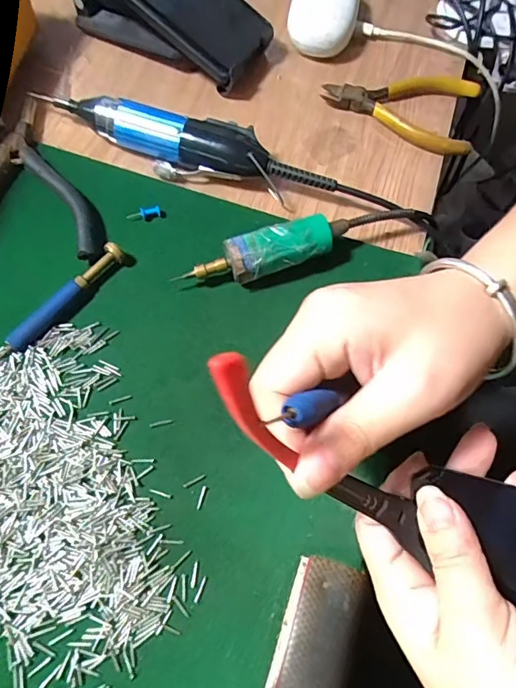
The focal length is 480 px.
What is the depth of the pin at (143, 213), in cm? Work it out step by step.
Opposite edges: (126, 217), (163, 212)
Physical span parallel to the image plane: about 2.6 cm
Apparent span = sqrt((163 - 126)^2 + (217 - 212)^2) = 37 px
Distance from the camera = focal length * physical span / apparent span = 480 * 2.6 / 37 = 33.7 cm
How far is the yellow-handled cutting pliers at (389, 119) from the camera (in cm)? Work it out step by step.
Opposite edges: (322, 86), (471, 149)
Physical span parallel to the image plane: about 13.1 cm
Apparent span = sqrt((471 - 322)^2 + (149 - 86)^2) = 162 px
Distance from the camera = focal length * physical span / apparent span = 480 * 13.1 / 162 = 38.8 cm
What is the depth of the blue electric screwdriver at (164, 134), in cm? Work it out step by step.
Opposite edges: (29, 95), (267, 152)
Physical span parallel to the image plane: about 17.3 cm
Apparent span = sqrt((267 - 29)^2 + (152 - 95)^2) = 245 px
Distance from the camera = focal length * physical span / apparent span = 480 * 17.3 / 245 = 33.9 cm
